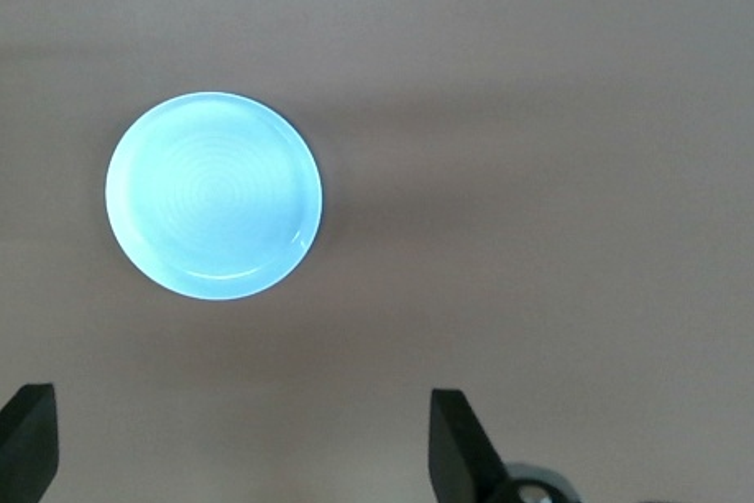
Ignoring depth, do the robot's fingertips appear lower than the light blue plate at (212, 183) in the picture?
Yes.

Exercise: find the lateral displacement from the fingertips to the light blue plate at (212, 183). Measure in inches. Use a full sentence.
The lateral offset of the light blue plate at (212, 183) from the gripper fingertips is 2 in left.

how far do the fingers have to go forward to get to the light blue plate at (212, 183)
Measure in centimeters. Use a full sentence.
Moving straight along its axis, the tool tip reaches the level of the light blue plate at (212, 183) after 40 cm.

